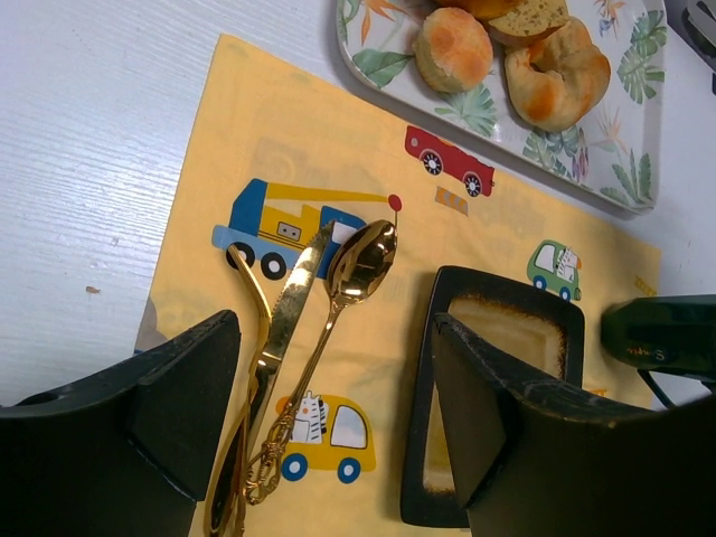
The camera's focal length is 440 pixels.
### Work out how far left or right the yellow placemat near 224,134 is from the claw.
left by 7.6 cm

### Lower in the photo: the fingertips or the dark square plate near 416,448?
the dark square plate near 416,448

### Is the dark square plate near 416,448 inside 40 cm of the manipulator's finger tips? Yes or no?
yes

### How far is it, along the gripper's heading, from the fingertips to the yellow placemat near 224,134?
16.4 cm

